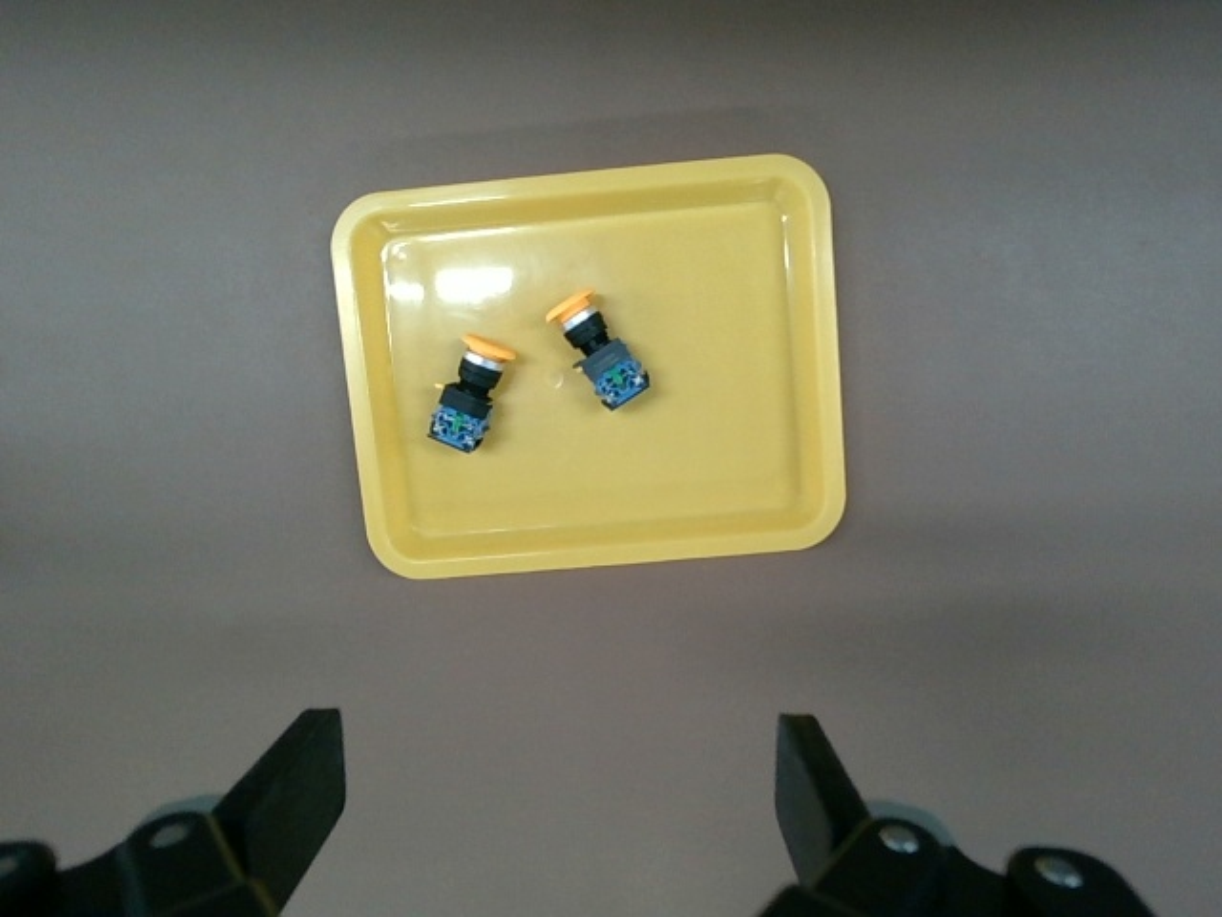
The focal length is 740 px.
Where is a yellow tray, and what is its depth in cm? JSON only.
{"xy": [707, 256], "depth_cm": 51.8}
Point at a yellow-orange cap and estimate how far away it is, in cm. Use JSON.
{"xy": [579, 300], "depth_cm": 49.1}
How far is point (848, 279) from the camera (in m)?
0.52
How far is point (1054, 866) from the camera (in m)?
0.10
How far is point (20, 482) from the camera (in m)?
0.55
